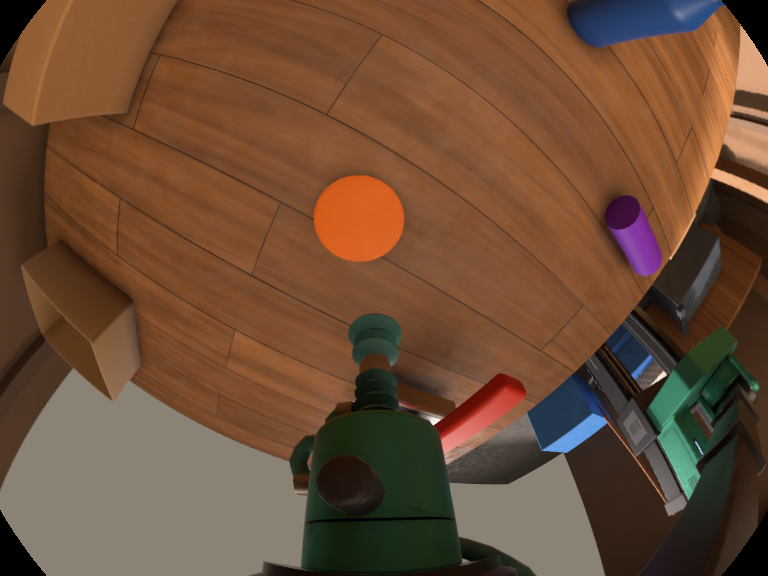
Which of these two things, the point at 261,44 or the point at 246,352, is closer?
the point at 261,44

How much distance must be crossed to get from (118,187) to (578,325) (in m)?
0.864

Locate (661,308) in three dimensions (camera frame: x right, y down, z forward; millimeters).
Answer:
(2217, 164, 1303)

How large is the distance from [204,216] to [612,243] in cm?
63.8

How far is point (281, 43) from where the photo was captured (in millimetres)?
202

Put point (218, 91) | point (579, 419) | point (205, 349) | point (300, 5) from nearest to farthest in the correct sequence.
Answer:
point (300, 5)
point (218, 91)
point (205, 349)
point (579, 419)

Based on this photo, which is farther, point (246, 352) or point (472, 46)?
point (246, 352)

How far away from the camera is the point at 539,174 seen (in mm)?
286

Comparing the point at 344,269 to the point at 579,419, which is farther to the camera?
the point at 579,419

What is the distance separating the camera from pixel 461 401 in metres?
0.507

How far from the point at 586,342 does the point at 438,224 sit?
16.68 inches

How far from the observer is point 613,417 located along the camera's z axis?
1.650 m

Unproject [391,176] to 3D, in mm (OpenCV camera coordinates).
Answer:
(9, -130, 293)

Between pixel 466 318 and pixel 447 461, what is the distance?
553 millimetres

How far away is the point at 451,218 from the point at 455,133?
10.6 centimetres

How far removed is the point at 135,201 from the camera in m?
0.281

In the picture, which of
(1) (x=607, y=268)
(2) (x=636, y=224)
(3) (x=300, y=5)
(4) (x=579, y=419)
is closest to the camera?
(3) (x=300, y=5)

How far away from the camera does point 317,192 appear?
0.301 metres

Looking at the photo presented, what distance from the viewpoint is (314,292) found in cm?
37.0

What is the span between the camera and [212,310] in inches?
15.15

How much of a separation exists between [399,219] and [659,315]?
241.7 centimetres

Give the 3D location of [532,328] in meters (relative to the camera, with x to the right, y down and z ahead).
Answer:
(0.259, 0.071, 0.414)

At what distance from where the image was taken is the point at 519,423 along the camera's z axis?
2161mm
